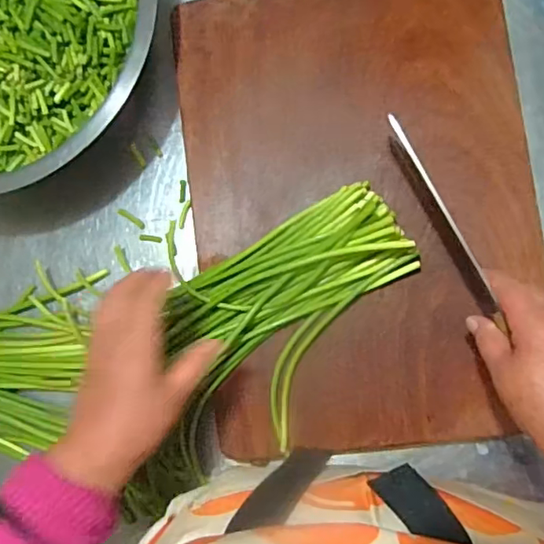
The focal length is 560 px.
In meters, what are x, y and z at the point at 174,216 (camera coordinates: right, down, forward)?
(-0.106, -0.060, 0.607)

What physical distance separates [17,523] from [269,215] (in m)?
0.339

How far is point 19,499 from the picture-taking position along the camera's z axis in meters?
0.354

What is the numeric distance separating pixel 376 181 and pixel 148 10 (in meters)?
0.267

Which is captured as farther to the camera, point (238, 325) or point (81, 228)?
point (81, 228)

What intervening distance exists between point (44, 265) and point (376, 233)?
1.197 feet

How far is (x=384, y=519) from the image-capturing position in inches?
13.46

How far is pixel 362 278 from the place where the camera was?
531mm

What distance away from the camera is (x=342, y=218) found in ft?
1.717

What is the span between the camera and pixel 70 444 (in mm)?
386

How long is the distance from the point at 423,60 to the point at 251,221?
227mm

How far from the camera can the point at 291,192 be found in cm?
55.5

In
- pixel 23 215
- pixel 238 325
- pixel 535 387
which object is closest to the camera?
pixel 535 387

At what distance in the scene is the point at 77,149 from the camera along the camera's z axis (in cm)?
52.2

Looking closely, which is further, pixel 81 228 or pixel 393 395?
pixel 81 228

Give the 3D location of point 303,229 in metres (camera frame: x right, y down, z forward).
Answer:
(0.030, -0.040, 0.535)

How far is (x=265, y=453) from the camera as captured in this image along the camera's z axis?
0.543 metres

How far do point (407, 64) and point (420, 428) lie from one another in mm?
351

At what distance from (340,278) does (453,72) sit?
0.742ft

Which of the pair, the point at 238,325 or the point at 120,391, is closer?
the point at 120,391

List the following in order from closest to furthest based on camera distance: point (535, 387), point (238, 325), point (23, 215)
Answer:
1. point (535, 387)
2. point (238, 325)
3. point (23, 215)

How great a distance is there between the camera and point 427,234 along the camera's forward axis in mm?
538

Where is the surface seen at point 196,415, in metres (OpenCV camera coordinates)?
(-0.075, 0.142, 0.546)
